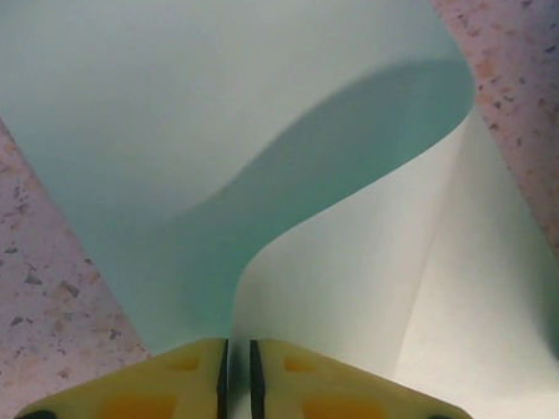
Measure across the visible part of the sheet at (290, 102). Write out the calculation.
True span ≈ 9.6 cm
Opposite edges: (80, 236), (434, 12)
Apparent span = sqrt((434 - 80)^2 + (236 - 12)^2) = 419 px
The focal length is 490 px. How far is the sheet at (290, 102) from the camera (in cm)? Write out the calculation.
Distance = focal length * true span / apparent span = 490 * 9.6 / 419 = 11.2 cm
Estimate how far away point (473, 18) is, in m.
0.11
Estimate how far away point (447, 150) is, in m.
0.11
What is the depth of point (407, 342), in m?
0.12
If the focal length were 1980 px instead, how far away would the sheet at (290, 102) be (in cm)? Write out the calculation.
Distance = focal length * true span / apparent span = 1980 * 9.6 / 419 = 45.4 cm
